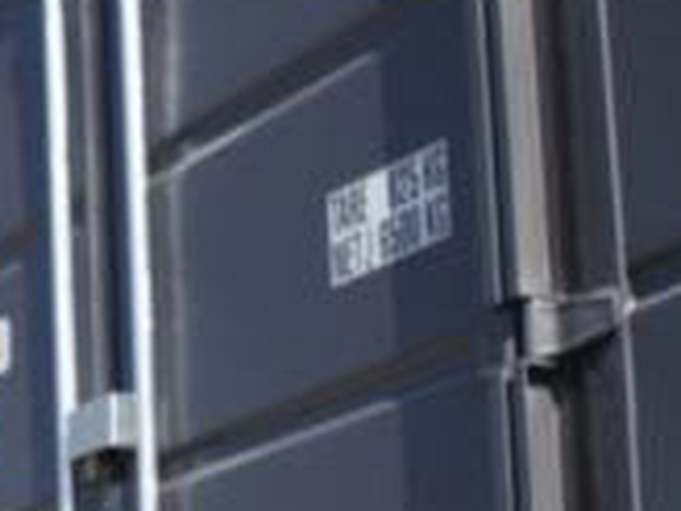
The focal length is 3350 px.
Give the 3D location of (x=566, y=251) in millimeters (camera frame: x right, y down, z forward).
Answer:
(257, -5, 4032)

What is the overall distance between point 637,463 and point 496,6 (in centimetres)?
59

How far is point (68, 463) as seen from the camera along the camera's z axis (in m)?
5.01

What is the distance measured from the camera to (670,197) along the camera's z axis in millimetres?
3811

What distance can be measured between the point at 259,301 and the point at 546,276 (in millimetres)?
718

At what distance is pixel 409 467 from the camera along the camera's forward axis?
4.24m

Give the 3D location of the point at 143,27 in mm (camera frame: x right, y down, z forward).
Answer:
(-286, -335, 4956)

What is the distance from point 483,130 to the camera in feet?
13.3

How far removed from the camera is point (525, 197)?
401 centimetres

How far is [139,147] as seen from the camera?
4.89m

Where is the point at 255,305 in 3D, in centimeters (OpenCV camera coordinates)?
(-12, 7, 465)

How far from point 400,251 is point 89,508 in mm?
883

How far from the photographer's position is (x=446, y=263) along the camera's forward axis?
4.18 metres

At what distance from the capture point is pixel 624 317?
153 inches

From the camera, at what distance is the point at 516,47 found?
4049 millimetres
